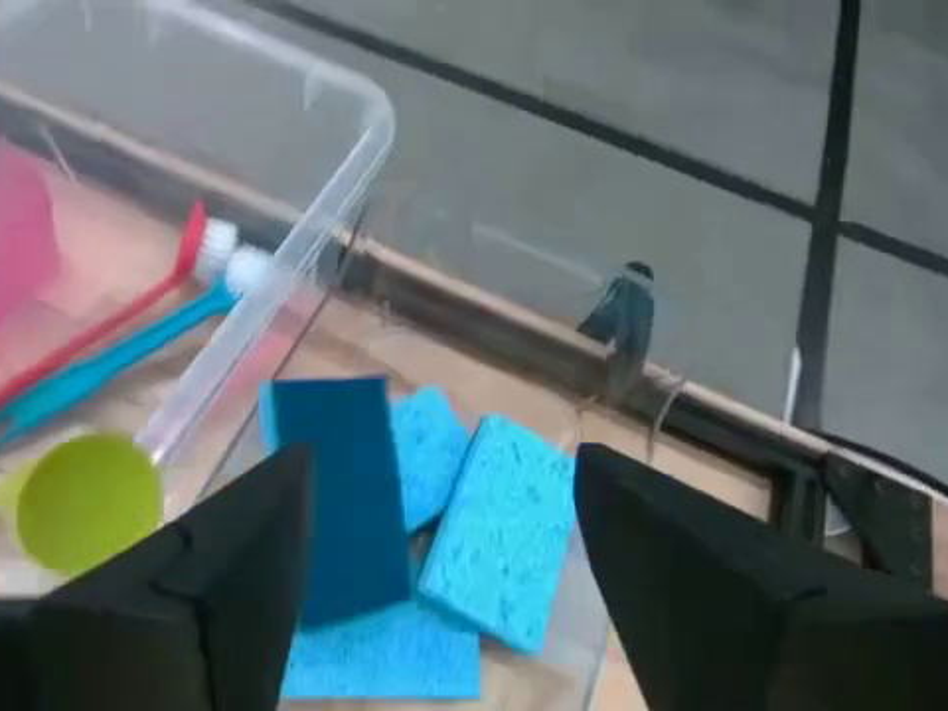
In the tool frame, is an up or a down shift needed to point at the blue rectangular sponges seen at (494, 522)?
Down
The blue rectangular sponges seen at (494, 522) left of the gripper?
No
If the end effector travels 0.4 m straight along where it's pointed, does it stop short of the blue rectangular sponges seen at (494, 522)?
No
